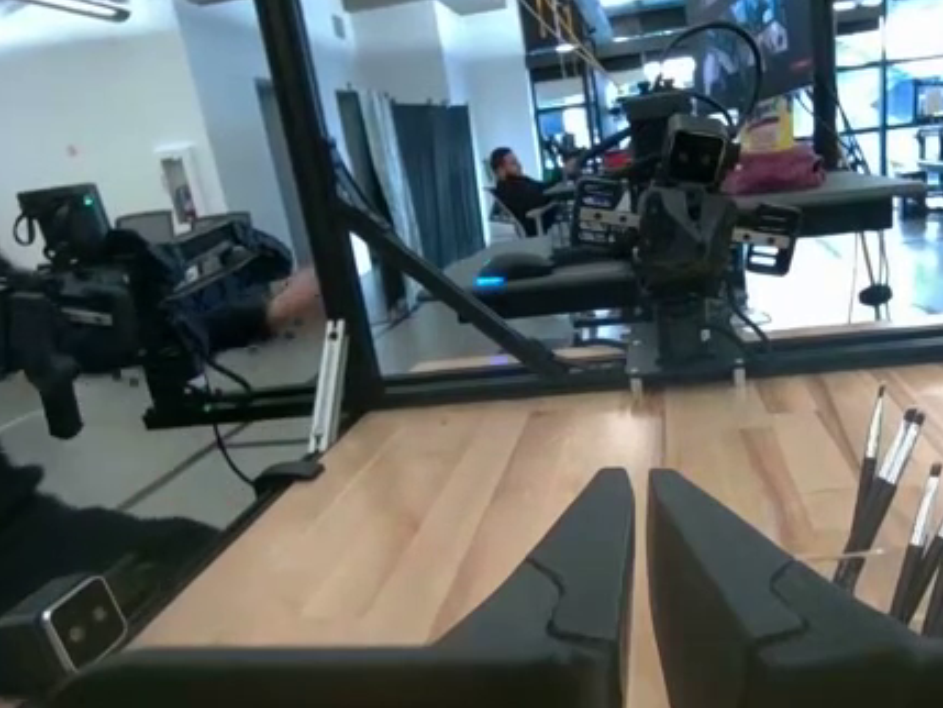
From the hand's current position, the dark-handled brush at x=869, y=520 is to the right.
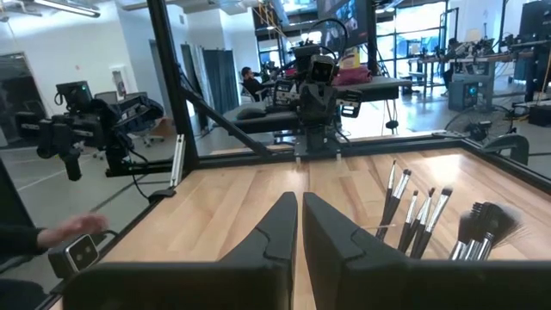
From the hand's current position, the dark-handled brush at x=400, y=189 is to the right.
